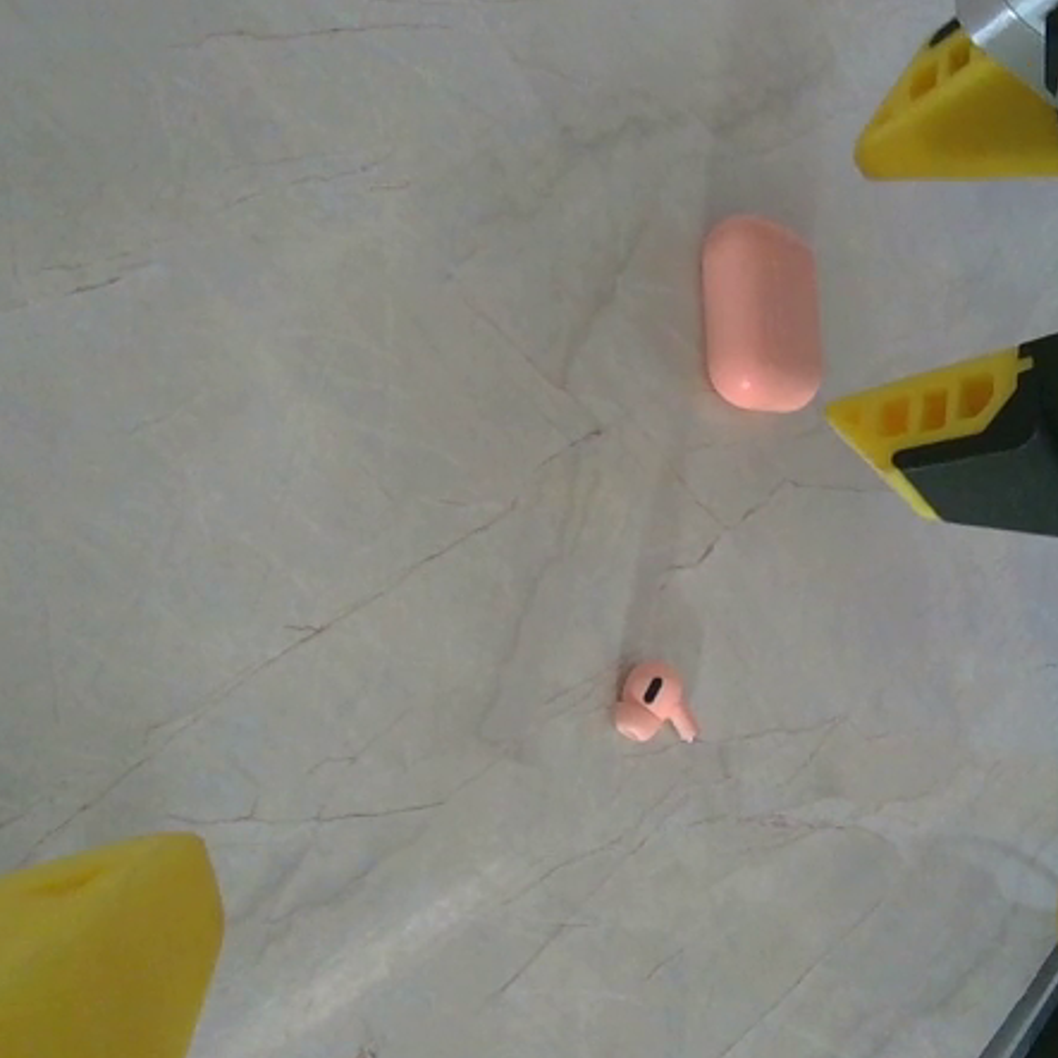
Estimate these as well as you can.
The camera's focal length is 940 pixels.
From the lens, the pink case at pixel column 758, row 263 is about 0.287 metres away.
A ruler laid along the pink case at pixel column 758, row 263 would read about 0.060 metres.
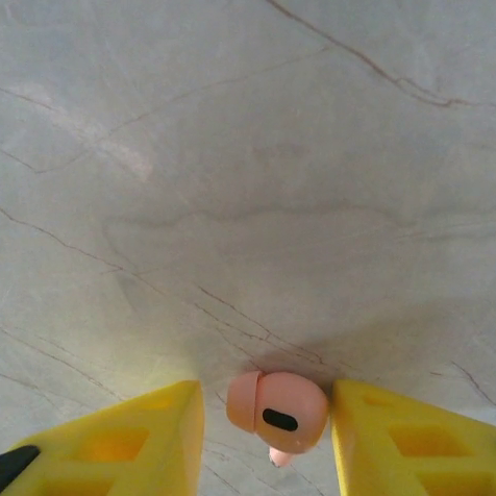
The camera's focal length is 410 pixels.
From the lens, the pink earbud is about 0.082 metres away.
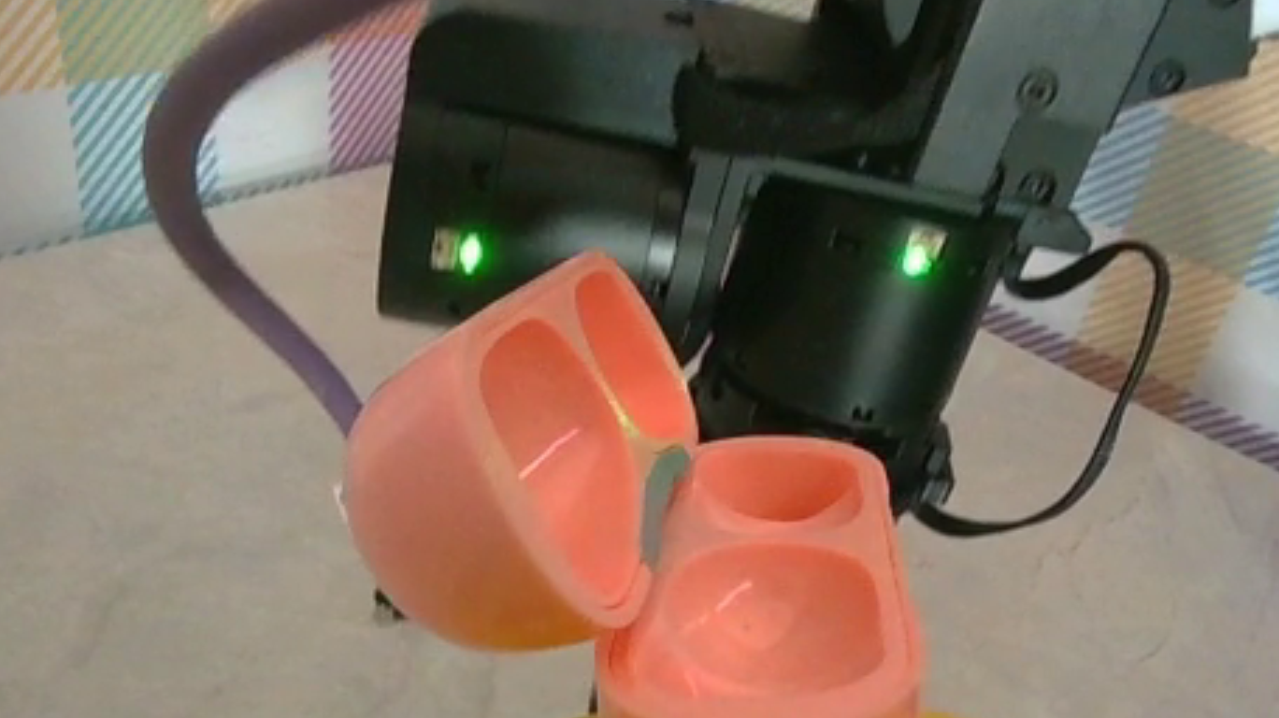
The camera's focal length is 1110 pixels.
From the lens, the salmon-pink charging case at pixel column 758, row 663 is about 0.072 metres away.
